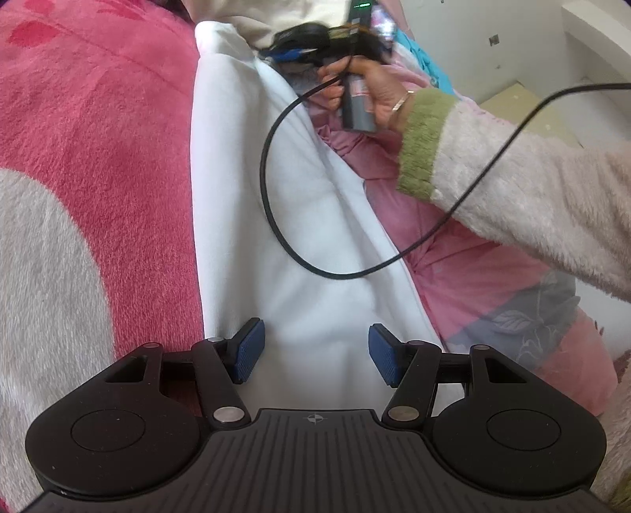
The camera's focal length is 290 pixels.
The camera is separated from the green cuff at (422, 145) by 284 mm.
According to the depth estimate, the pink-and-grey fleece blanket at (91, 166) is 107 mm from the camera.
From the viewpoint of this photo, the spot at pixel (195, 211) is 146 mm away.
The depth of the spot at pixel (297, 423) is 60 mm.
